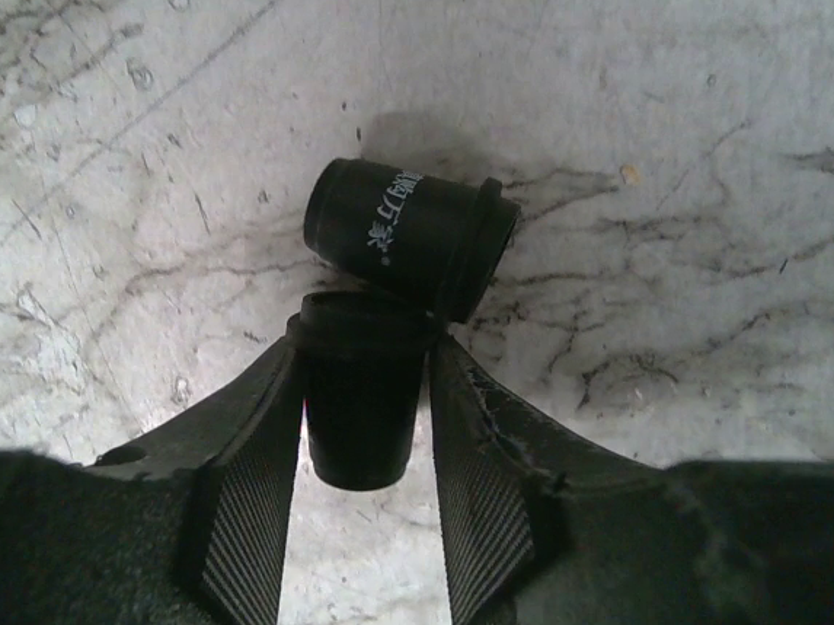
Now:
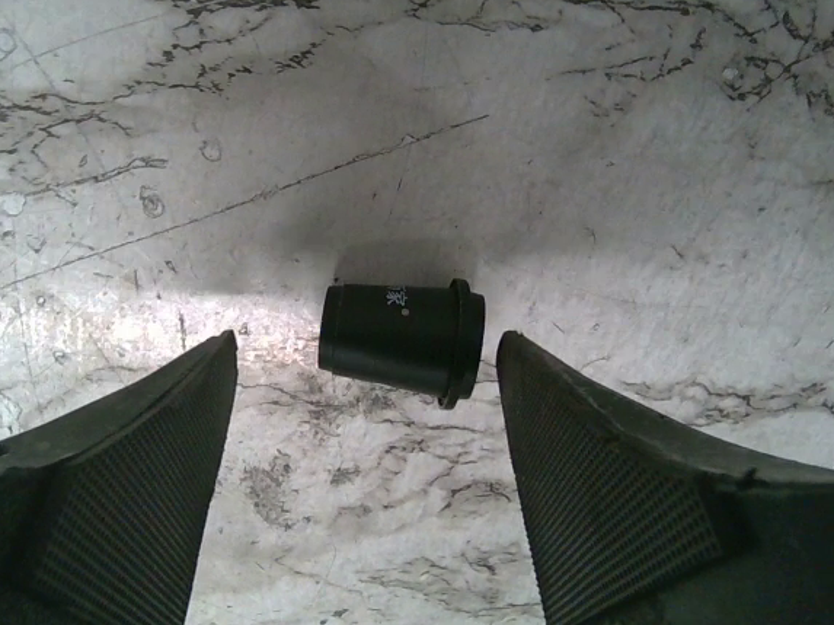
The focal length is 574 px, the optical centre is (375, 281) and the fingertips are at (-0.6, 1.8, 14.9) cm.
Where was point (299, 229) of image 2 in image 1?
[287, 58]
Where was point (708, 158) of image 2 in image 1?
out of view
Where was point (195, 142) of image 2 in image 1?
out of view
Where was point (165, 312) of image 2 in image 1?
[180, 195]
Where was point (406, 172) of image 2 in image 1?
out of view
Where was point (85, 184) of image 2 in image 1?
[79, 74]
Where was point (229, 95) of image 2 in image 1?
out of view
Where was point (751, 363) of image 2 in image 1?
out of view
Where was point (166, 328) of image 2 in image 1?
[186, 214]
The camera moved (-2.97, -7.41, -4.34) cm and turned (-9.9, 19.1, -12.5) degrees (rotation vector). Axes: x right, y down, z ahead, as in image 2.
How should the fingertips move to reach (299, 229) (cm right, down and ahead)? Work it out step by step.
Match in image 1: (287, 58)
Lens distortion: small
Without the rotation = (287, 58) rotated by (9.9, -19.1, 12.5) degrees = (130, -139)
Shift in y = -139 - 229 = -368 px
Pixels from centre = -139 - 281 = -420 px
Depth = (focal length · move down - pixels from centre · move ahead) / shift = (574 · (-7.41) - (-420) · (-4.34)) / (-368) = (-4253.34 - 1822.8) / (-368) = -6076.14 / (-368) = 16.5 cm
Right of the camera = (x - centre x) · depth / focal length = (299 - 375) · 16.5 / 574 = -2.2 cm
Down from the camera = (y - centre y) · depth / focal length = (229 - 281) · 16.5 / 574 = -1.5 cm
From the fingertips = (right, down, depth) - fingertips = (-2.2, -1.5, 16.5) - (-0.6, 1.8, 14.9) = (-1.6, -3.3, 1.6) cm
Between the fingers? no
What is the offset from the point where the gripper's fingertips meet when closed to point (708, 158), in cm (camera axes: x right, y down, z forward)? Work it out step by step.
Match in image 1: out of view, so can't triangulate
Depth by eye ≈ 17.0 cm
Right of the camera = (x - centre x) · depth / focal length = (708 - 375) · 17.0 / 574 = 9.9 cm
Down from the camera = (y - centre y) · depth / focal length = (158 - 281) · 17.0 / 574 = -3.6 cm
From the fingertips = (right, down, depth) - fingertips = (9.9, -3.6, 17.0) - (-0.6, 1.8, 14.9) = (10.5, -5.4, 2.1) cm
Between the fingers? no
